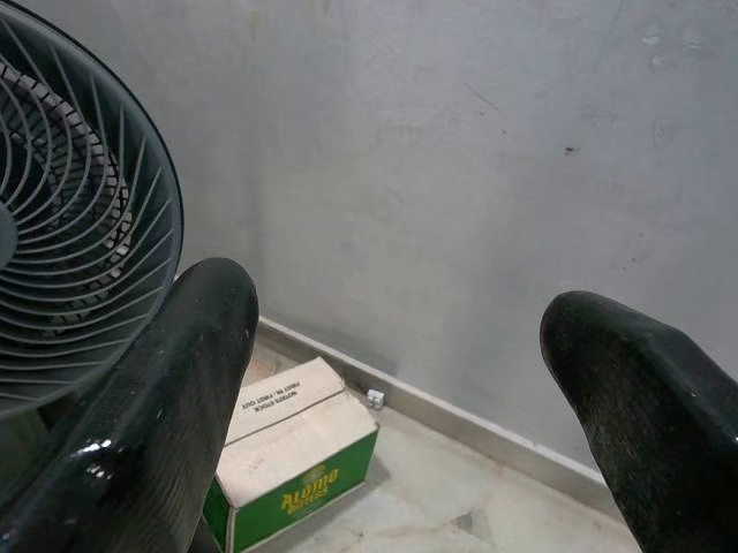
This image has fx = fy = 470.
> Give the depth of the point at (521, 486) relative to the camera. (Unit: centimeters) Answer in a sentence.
In camera coordinates, the point at (521, 486) has a depth of 93.9 centimeters.
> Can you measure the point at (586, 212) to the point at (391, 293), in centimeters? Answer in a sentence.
The Euclidean distance from the point at (586, 212) to the point at (391, 293) measures 37.6 centimeters.
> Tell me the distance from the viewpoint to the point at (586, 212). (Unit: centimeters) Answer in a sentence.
Measured from the camera, the point at (586, 212) is 66.7 centimeters away.
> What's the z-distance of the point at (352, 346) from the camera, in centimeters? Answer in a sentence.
The distance from the camera to the point at (352, 346) comes out to 101.9 centimeters.
